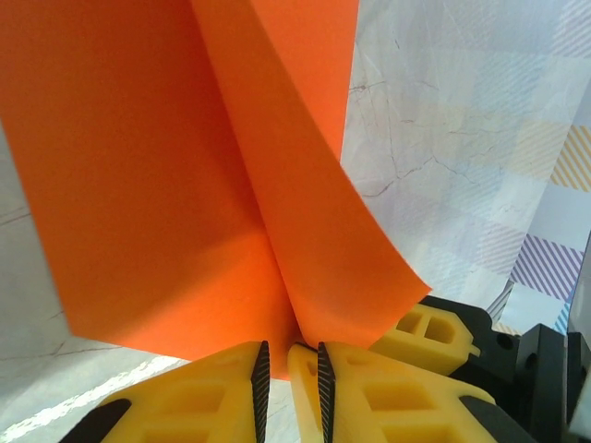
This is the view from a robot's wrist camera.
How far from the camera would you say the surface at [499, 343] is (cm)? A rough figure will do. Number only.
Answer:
14
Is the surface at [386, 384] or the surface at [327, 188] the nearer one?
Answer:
surface at [386, 384]
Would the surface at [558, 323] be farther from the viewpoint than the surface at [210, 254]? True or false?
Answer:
true
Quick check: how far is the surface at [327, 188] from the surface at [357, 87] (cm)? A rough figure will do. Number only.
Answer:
5
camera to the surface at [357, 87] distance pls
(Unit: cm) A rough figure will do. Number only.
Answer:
13
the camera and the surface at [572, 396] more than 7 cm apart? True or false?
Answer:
true
